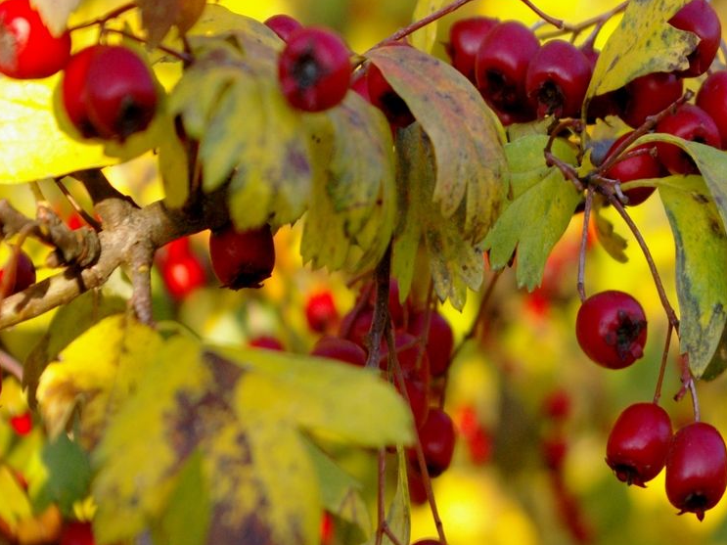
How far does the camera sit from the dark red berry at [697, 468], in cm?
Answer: 23.2
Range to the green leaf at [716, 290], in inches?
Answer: 8.9
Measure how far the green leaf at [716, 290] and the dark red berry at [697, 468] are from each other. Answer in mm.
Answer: 23
